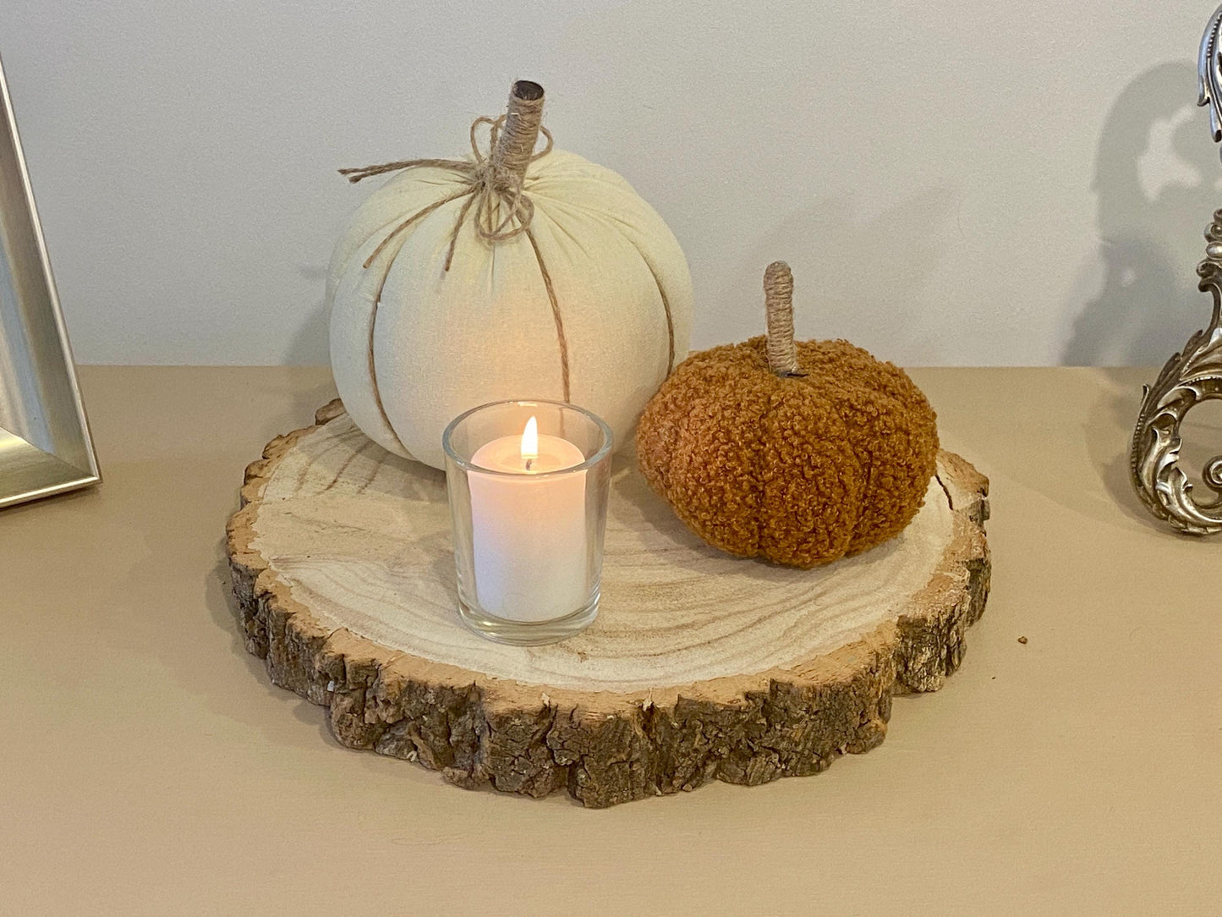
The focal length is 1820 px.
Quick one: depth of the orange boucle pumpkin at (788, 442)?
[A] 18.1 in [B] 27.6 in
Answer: B
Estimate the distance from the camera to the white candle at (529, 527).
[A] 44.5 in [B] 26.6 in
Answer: B
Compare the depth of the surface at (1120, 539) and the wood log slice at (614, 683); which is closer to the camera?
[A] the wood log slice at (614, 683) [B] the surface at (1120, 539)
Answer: A
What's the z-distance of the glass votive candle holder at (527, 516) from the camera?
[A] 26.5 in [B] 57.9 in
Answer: A
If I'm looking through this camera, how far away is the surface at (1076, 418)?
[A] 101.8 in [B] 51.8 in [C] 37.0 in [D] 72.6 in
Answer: C
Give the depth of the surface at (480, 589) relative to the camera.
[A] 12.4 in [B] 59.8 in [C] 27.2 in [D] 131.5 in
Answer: C
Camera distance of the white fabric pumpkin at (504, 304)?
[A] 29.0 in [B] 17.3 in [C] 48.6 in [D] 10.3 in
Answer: A
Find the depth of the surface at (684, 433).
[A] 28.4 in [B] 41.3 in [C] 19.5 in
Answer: A
